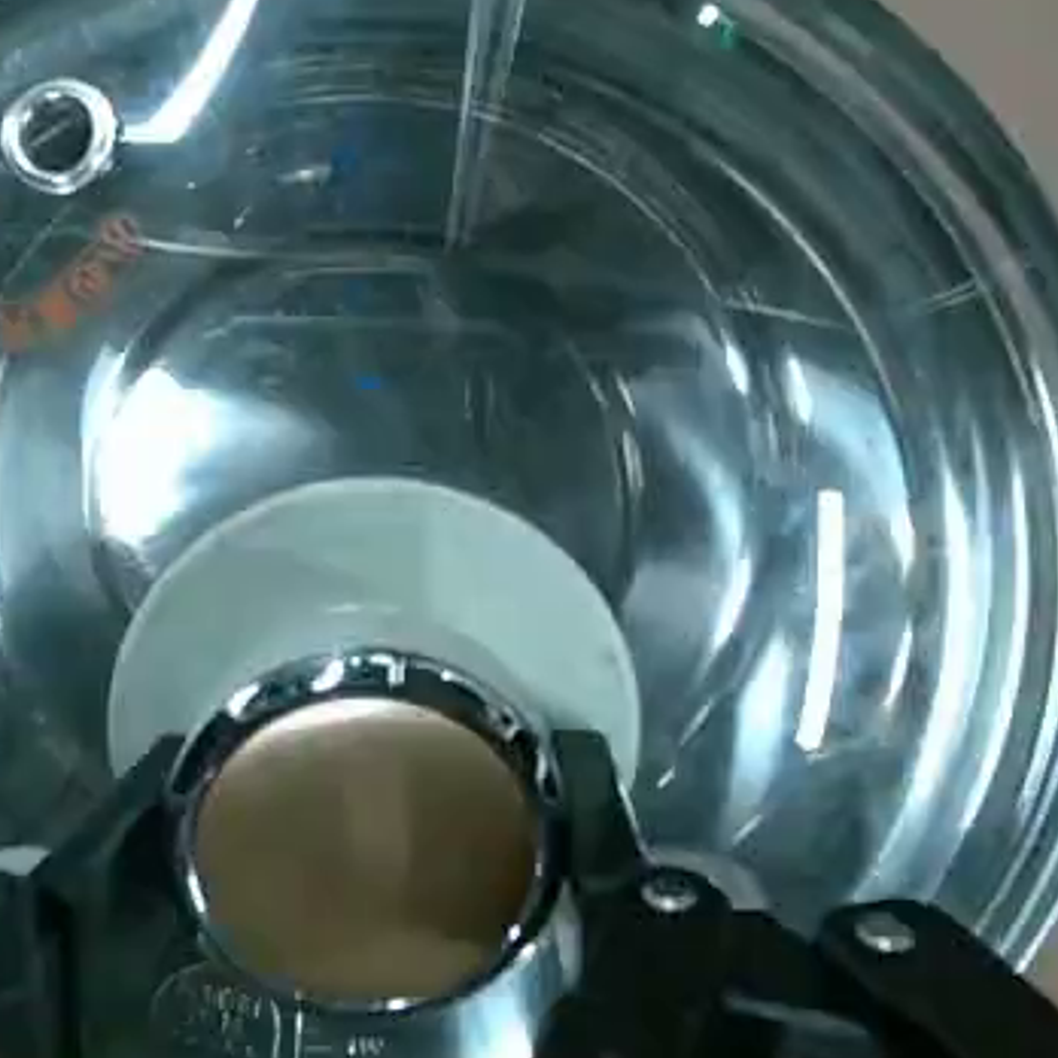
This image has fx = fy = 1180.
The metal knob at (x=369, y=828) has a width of 3.8 cm.
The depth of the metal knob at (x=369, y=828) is 13.0 cm.
